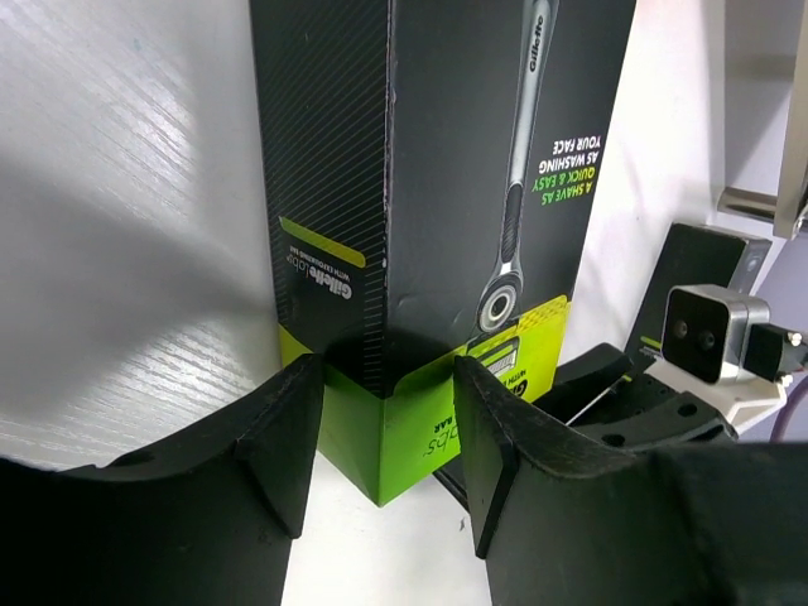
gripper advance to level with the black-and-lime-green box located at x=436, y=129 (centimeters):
1.2
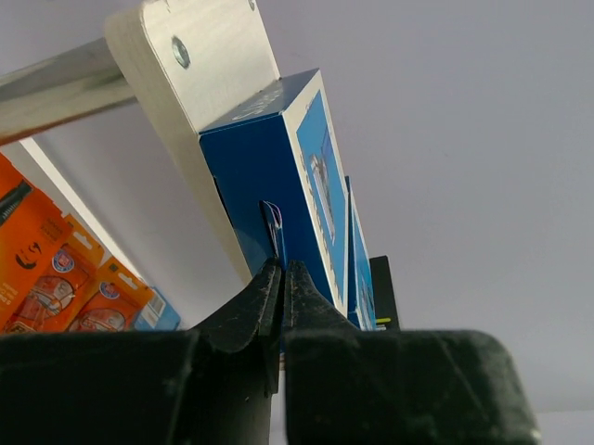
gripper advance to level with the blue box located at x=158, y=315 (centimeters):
13.5
